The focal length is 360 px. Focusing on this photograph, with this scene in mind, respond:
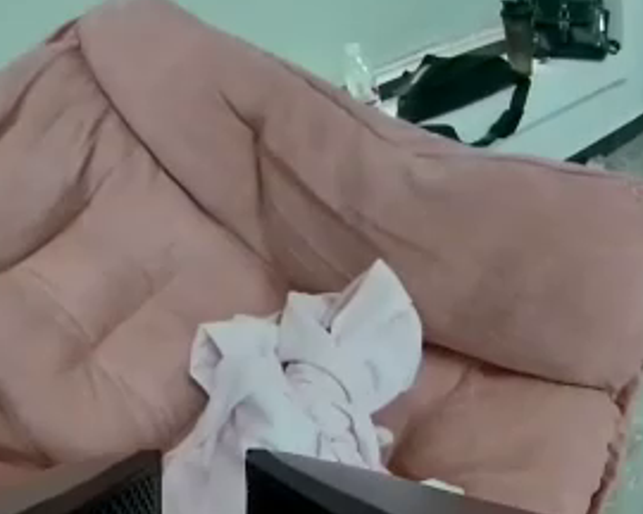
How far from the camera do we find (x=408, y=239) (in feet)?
1.006

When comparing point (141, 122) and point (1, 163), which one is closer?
point (1, 163)

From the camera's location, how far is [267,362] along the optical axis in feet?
0.932

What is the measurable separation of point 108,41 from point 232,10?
14.98 inches

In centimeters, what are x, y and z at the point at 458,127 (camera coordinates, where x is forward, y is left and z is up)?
(87.3, -34.0, 31.0)

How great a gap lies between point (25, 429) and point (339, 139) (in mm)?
444

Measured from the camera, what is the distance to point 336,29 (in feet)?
2.633

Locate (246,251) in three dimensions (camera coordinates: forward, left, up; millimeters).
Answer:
(445, 93, 8)

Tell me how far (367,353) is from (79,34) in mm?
544

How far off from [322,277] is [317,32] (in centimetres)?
67.7

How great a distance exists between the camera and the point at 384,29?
864 millimetres

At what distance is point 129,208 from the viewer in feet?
1.308

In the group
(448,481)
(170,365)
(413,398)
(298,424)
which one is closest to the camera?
(298,424)

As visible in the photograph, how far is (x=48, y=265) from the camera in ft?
1.121

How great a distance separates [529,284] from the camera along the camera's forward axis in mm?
260

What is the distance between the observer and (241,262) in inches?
17.21

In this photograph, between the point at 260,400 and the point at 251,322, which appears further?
the point at 251,322

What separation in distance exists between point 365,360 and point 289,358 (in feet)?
0.220

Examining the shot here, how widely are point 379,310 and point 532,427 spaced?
0.157 metres

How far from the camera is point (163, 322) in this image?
396mm

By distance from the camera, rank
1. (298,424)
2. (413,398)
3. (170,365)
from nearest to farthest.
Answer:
(298,424) → (413,398) → (170,365)

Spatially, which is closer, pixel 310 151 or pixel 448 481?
pixel 448 481

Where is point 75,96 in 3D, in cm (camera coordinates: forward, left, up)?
(36.7, 30.2, 21.5)
